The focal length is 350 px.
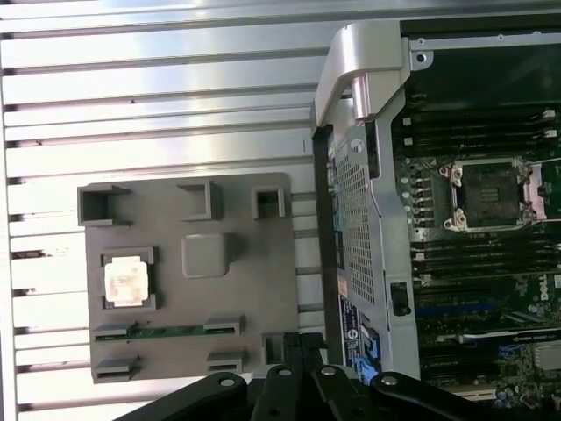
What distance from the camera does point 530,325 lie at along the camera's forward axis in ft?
0.94

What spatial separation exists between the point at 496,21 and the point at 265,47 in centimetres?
23.4

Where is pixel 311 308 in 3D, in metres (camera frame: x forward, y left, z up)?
(0.372, -0.035, -0.099)

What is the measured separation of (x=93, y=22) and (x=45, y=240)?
0.24 metres

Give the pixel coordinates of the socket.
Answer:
(488, 194)

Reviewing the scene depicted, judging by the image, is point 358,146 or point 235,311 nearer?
point 358,146

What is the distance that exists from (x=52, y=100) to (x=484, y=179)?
46.9 centimetres

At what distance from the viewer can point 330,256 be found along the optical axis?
0.36 m

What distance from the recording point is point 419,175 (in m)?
0.36

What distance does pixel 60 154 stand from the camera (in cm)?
37.2

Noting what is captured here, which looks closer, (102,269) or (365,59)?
(365,59)

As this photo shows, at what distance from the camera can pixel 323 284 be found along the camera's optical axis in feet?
1.17

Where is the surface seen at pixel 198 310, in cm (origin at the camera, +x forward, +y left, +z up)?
(36.2, 8.4, -10.0)

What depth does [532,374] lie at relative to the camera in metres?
0.35

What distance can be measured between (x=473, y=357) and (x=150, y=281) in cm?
33.8

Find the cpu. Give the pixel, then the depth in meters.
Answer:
(126,283), 0.346 meters

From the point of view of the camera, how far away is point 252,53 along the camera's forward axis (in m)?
0.38

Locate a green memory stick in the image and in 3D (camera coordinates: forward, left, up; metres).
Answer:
(167, 330), at (0.352, 0.113, -0.116)

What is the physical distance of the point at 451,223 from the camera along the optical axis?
35.7cm
